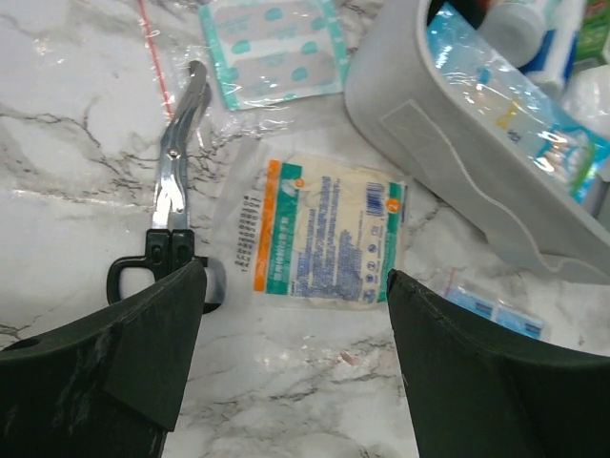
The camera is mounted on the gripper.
| the white bottle at [516, 24] lateral side relative to the gripper | right |
| the white bottle at [516, 24] depth along approach from fingertips (m) | 0.183 |
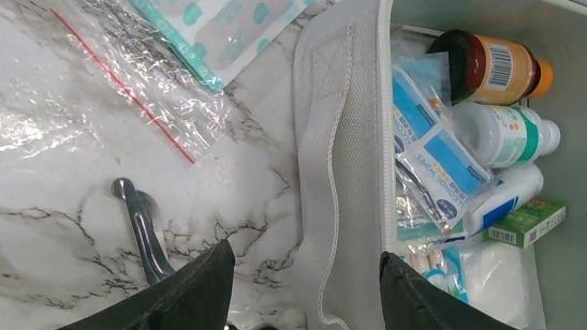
| the white bottle at [504, 135] lateral side relative to the gripper | right |
| the white bottle at [504, 135] depth along approach from fingertips (m) | 0.129 |
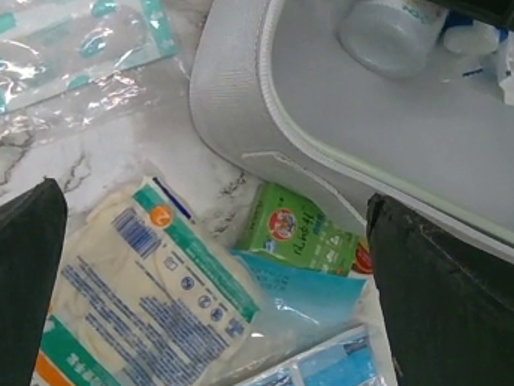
| the green label at [62, 347] lateral side relative to the gripper | left |
| the green box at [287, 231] depth along approach from fingertips (m) | 0.065 |
